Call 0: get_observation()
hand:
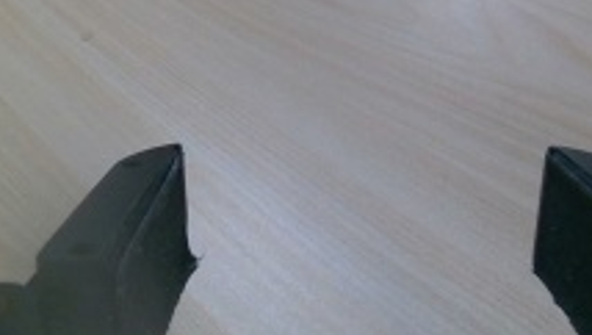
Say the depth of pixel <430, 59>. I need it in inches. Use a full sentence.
The z-distance from the camera to pixel <430, 59> is 8.2 in.

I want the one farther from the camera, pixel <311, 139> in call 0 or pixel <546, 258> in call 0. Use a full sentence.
For pixel <311, 139> in call 0 versus pixel <546, 258> in call 0, the deeper object is pixel <311, 139> in call 0.

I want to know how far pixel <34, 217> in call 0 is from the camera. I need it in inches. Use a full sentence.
Relative to the camera, pixel <34, 217> in call 0 sits at a depth of 7.8 in.

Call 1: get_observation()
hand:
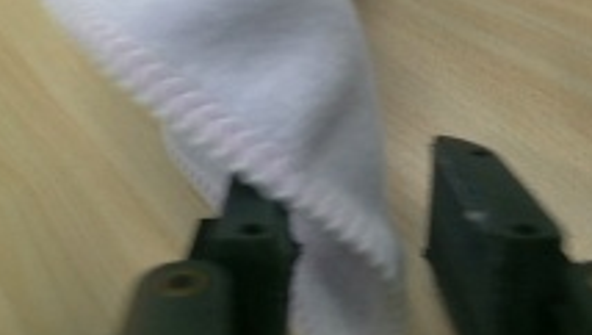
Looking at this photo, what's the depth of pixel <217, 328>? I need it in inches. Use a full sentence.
Pixel <217, 328> appears at a camera distance of 2.4 in.

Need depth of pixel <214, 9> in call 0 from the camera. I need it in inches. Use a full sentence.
The photo places pixel <214, 9> in call 0 at a depth of 9.8 in.

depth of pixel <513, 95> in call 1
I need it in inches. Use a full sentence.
The distance between the lens and pixel <513, 95> in call 1 is 5.1 in.

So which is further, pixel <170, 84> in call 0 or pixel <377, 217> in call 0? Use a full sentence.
Between pixel <170, 84> in call 0 and pixel <377, 217> in call 0, the greater distance from the camera belongs to pixel <170, 84> in call 0.

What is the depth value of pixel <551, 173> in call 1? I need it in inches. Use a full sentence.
Pixel <551, 173> in call 1 is at a depth of 4.7 in.

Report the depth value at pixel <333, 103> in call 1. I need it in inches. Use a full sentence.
The camera sees pixel <333, 103> in call 1 at a depth of 3.8 in.

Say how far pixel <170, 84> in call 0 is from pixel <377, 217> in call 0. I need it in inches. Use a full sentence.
The actual distance between pixel <170, 84> in call 0 and pixel <377, 217> in call 0 is close to 3.9 in.

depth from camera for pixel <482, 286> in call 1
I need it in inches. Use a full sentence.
Measured from the camera, pixel <482, 286> in call 1 is 2.9 in away.

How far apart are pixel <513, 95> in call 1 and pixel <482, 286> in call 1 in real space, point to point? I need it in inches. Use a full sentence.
The Euclidean distance from pixel <513, 95> in call 1 to pixel <482, 286> in call 1 measures 2.7 in.

